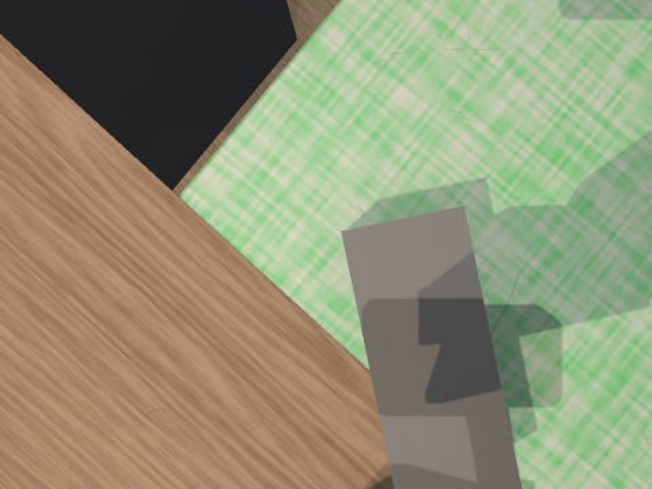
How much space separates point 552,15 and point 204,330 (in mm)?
228

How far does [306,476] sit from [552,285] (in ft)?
0.497

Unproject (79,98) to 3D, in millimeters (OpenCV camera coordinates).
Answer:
(-336, -200, 678)

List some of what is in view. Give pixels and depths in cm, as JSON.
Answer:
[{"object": "block", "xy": [431, 353], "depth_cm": 19.2}]

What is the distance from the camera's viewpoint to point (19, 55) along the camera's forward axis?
0.783 feet

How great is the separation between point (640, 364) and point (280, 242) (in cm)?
18.6

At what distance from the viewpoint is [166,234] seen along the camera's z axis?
0.772 feet

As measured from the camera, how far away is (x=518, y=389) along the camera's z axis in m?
0.227

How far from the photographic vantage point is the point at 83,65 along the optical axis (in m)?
0.640

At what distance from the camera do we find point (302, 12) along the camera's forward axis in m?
1.159

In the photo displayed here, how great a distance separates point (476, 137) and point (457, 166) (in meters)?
0.017

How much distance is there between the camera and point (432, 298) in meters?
0.192

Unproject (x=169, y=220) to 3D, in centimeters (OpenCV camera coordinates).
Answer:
(-7.5, -1.1, 23.5)

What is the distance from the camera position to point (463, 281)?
19.1 cm

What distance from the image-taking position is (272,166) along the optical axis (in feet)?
0.766
